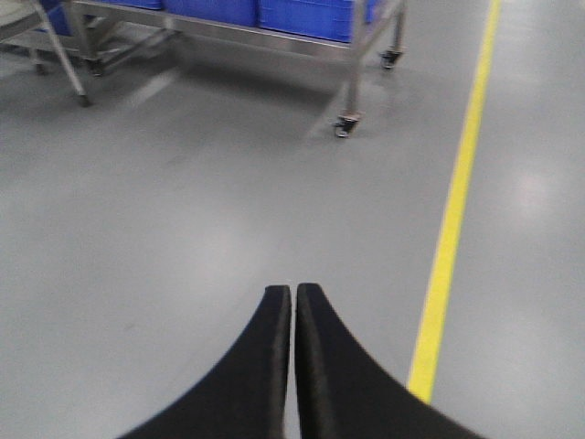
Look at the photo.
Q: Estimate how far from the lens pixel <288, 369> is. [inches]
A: ~4.0 in
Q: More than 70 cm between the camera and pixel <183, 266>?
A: Yes
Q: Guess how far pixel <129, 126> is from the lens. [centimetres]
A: ~204.2 cm
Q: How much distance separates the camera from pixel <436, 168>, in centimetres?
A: ~179.8 cm
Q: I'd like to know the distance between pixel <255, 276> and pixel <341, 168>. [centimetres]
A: ~63.1 cm
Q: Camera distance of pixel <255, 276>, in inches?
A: ~54.7 in
